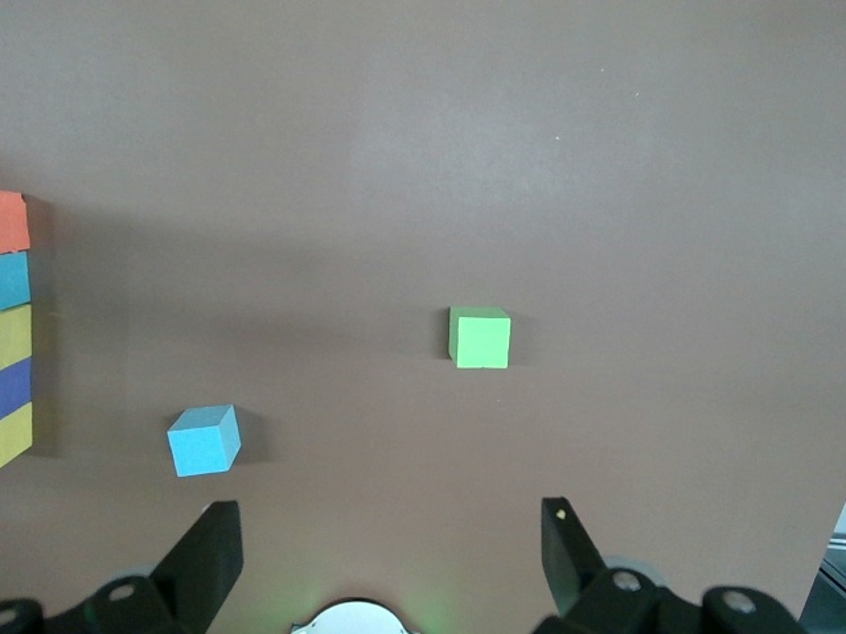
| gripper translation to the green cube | Right: 7.5 cm, up: 0.1 cm, forward: 41.0 cm. |
